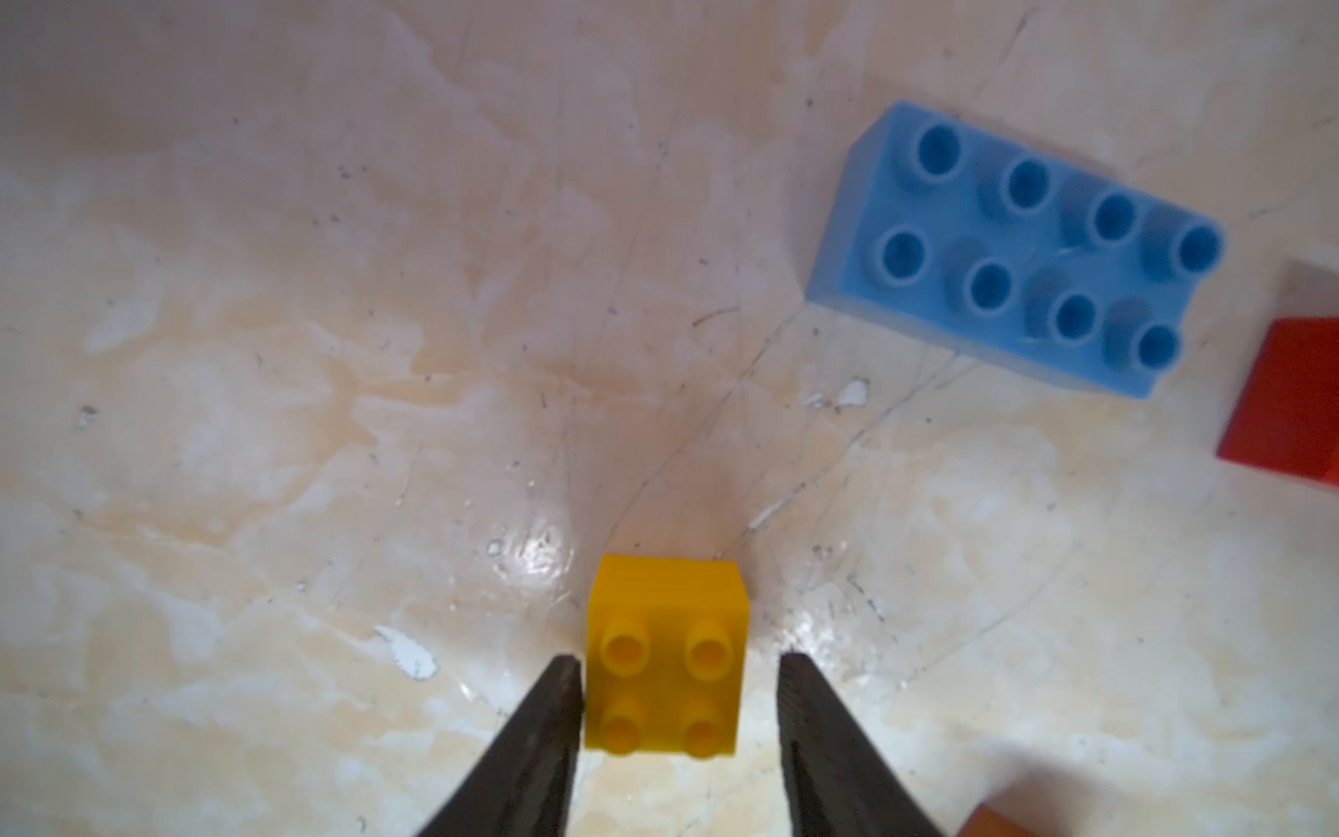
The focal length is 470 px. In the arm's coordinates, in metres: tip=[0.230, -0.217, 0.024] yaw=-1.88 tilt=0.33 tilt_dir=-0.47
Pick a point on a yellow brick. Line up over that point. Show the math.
Yellow brick: at (667, 629)
Where the gripper would land: (677, 680)
Offset right in the picture ~ -0.001 m
Offset up in the picture ~ 0.014 m
Picture right, in the arm's axes = (cos(yaw), sin(yaw)) = (cos(-1.88), sin(-1.88)) = (-0.304, -0.953)
Picture up, in the arm's axes = (-sin(yaw), cos(yaw)) = (0.953, -0.304)
Move = offset right * picture right + offset up * picture up = -0.001 * (-0.304, -0.953) + 0.014 * (0.953, -0.304) = (0.014, -0.003) m
Goal = tip + move = (0.230, -0.217) + (0.014, -0.003) = (0.244, -0.220) m
Distance to move = sqrt(0.014**2 + (-0.003)**2) = 0.014 m
Lined up to begin with (within 0.02 m)? 0.014 < 0.02, so yes
